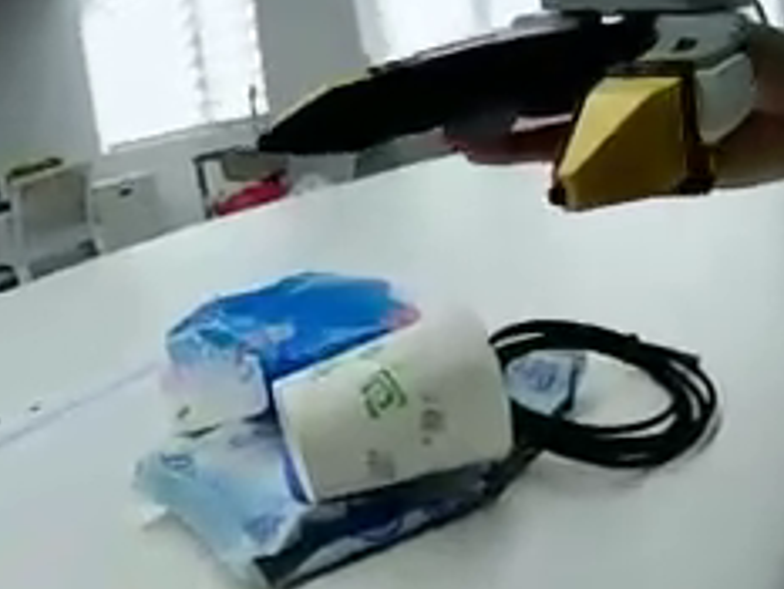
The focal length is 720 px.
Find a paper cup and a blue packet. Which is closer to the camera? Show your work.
Paper cup: pixel (408, 405), depth ≈ 27.4 cm
Blue packet: pixel (267, 331), depth ≈ 38.7 cm
Comparison: 27.4 < 38.7
Closer to the camera: paper cup
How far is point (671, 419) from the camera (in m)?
0.344
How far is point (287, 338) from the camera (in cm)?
38.8
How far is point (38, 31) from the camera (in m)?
4.379
